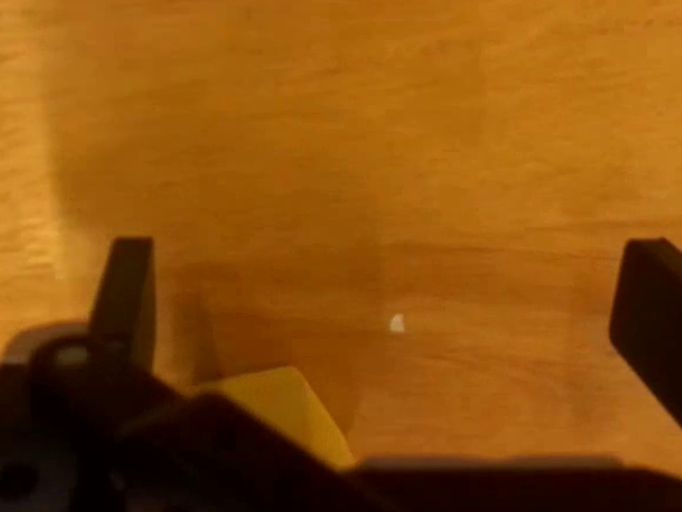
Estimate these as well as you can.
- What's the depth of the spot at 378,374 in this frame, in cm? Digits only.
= 20.8
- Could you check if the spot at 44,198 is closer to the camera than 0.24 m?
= yes
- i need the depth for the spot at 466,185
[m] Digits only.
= 0.198
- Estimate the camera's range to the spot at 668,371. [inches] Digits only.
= 5.9
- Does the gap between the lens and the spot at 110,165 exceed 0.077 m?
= yes
